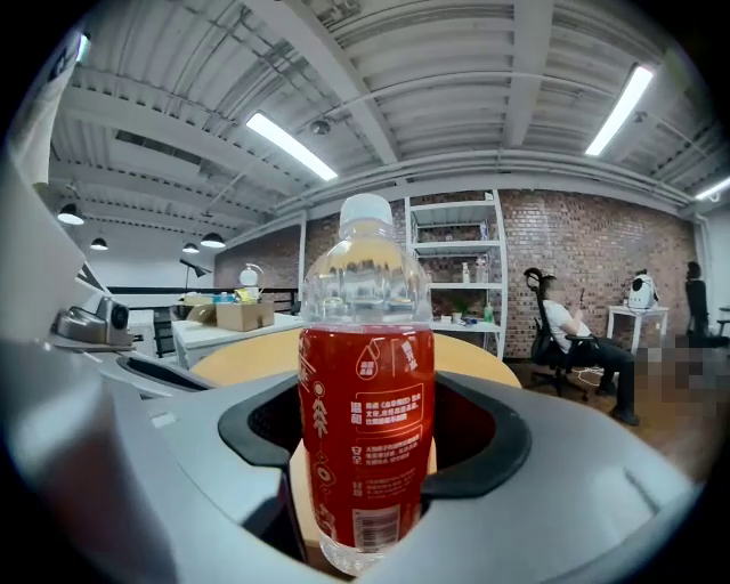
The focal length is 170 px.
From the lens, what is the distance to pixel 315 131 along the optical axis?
3.962ft

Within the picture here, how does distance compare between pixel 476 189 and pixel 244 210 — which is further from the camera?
pixel 244 210

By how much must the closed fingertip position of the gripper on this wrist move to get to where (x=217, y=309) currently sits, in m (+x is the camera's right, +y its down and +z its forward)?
(-0.789, 0.063, 0.635)

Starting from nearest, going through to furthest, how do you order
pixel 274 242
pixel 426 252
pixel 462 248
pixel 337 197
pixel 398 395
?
pixel 398 395 → pixel 462 248 → pixel 426 252 → pixel 337 197 → pixel 274 242

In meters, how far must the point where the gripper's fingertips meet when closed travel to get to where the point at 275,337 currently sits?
0.81

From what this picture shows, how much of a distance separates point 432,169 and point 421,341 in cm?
255.8

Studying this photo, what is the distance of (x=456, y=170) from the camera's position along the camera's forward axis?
1.83 m

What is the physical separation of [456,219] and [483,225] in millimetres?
486

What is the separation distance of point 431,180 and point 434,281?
4.924 feet

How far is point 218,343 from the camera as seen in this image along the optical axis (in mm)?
583

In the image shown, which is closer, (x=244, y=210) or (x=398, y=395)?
(x=398, y=395)

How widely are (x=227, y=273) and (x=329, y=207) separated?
4.66 metres

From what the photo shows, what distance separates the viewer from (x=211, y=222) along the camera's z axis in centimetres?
388.7

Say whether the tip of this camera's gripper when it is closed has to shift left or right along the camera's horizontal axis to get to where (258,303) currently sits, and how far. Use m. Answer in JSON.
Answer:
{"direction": "left", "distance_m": 0.570}

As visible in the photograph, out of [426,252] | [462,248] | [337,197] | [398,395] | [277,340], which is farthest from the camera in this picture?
[337,197]

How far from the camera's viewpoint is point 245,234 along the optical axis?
4169mm

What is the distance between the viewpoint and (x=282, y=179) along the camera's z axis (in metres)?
2.50

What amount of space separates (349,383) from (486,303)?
243.3cm

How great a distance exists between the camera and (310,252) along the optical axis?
3.26 meters

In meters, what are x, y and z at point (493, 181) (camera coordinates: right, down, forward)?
(1.742, -1.462, 1.826)

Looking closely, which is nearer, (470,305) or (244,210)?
(470,305)

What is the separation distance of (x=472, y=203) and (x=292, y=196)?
110.92 inches

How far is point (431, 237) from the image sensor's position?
226.2 centimetres

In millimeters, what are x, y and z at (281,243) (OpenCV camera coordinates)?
(-1990, -1034, 3689)

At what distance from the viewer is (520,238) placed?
68.51 inches

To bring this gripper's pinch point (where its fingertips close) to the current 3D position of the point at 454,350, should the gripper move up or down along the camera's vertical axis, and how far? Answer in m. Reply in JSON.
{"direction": "down", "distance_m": 0.180}

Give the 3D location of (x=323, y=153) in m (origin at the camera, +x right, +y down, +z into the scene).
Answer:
(-0.649, -2.014, 2.145)
